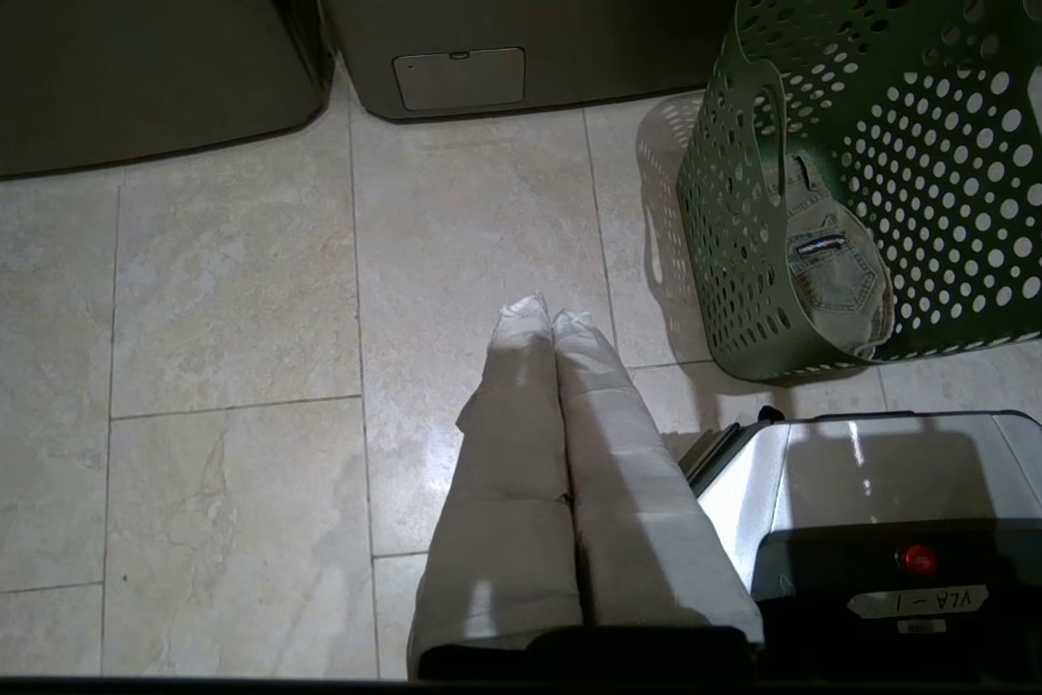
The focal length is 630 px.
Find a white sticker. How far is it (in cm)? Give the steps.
Location: (952, 599)
Opposite edges: (848, 607), (987, 597)
Apparent span = sqrt((987 - 848)^2 + (607 - 597)^2) = 139 px
True span ≈ 11.6 cm
Depth = focal length * true span / apparent span = 630 * 11.6 / 139 = 52.6 cm
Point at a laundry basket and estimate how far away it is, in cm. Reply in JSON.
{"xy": [875, 83], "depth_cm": 72.0}
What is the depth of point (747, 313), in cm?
62.4
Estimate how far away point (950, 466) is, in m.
0.533
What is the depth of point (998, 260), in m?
0.599
